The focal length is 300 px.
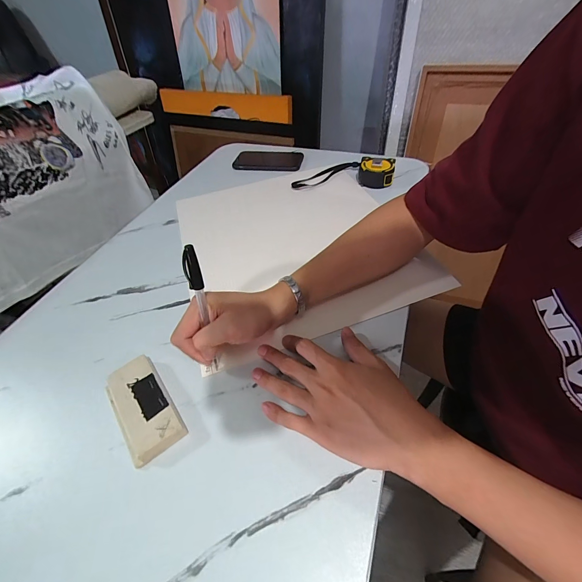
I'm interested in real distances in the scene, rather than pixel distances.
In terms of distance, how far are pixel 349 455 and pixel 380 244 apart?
0.769ft

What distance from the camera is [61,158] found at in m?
0.559

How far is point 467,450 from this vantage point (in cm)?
23.5

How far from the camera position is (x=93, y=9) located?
1.477 meters

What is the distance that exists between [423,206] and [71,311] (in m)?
0.488

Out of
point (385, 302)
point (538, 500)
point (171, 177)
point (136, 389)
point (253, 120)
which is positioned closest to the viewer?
point (538, 500)

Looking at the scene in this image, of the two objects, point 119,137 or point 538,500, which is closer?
point 538,500

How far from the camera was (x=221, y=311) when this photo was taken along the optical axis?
307mm

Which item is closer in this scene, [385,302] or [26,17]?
[385,302]

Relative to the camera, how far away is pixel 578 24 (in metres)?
0.189

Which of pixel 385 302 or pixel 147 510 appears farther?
pixel 385 302

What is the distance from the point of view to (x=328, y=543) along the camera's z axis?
0.241 m

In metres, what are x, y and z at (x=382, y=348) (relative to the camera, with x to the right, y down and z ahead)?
(0.106, 0.066, 0.345)

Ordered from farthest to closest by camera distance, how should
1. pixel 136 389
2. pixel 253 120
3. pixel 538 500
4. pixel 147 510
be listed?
pixel 253 120, pixel 136 389, pixel 147 510, pixel 538 500

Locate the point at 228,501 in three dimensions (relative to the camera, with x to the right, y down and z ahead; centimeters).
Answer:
(-5.3, 18.2, 26.5)

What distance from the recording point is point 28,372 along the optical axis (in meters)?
0.370

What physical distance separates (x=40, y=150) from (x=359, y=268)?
0.582 meters

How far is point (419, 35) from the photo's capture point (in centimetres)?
79.2

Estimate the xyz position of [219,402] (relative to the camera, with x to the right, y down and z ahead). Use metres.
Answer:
(-0.075, 0.118, 0.322)

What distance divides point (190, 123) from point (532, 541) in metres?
1.521

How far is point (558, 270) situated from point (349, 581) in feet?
1.025

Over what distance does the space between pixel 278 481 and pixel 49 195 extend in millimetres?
615

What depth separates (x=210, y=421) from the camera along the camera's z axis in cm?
31.0
